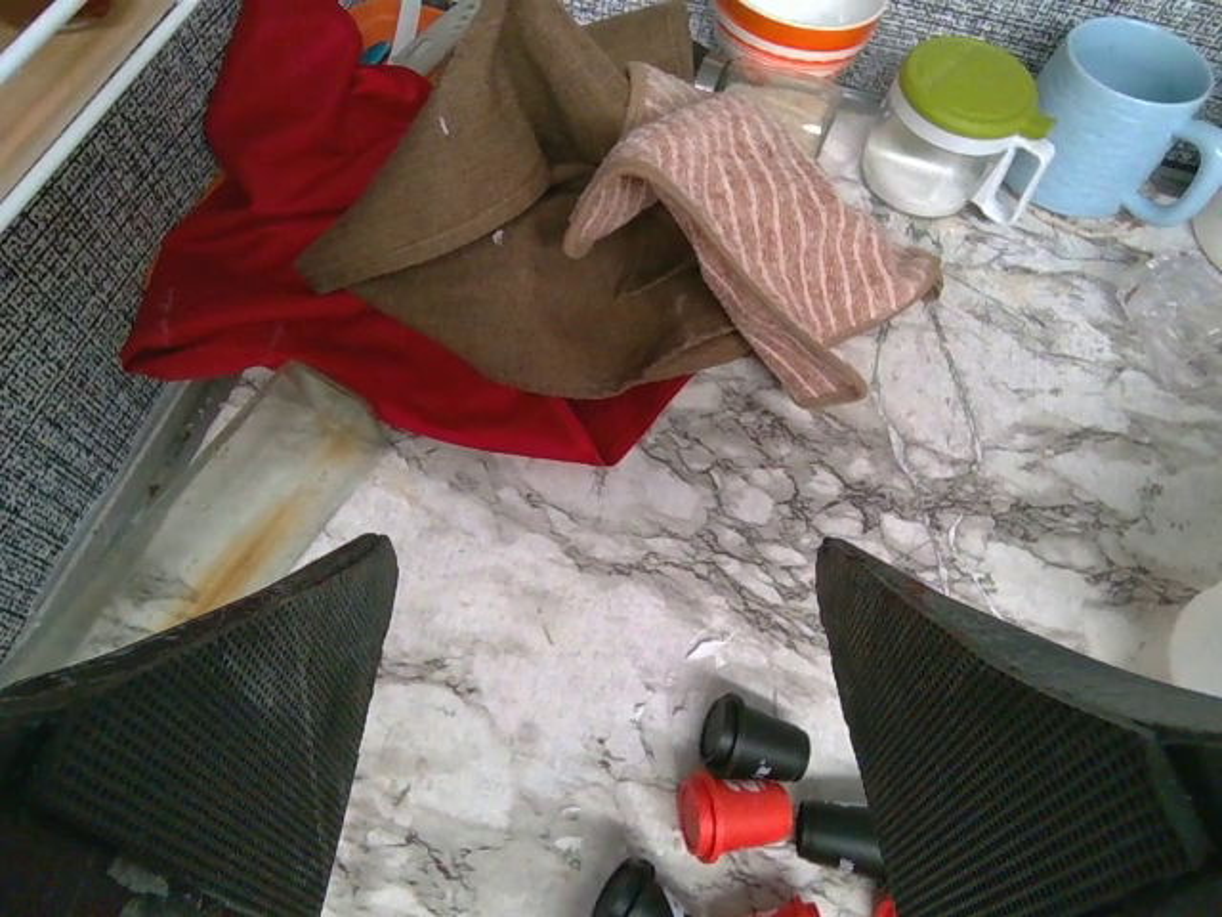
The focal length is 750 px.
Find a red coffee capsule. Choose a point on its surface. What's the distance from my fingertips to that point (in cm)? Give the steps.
Where the fingertips would meet: pixel (578, 551), depth ≈ 15.0 cm
Red coffee capsule: pixel (728, 816), depth ≈ 30.7 cm
Forward = object depth − fingertip depth = 30.7 − 15.0 = 15.7 cm
Right of the fingertips ≈ 5.5 cm
Down from the fingertips ≈ 12.9 cm
Distance = √(forward² + right² + down²) = √(15.7² + 5.5² + 12.9²) = 21.1 cm
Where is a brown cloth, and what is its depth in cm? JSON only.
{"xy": [804, 268], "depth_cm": 41.3}
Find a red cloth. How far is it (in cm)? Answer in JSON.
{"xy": [302, 125], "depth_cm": 43.9}
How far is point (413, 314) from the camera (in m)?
0.39
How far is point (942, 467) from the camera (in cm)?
42.4
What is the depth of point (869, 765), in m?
0.12
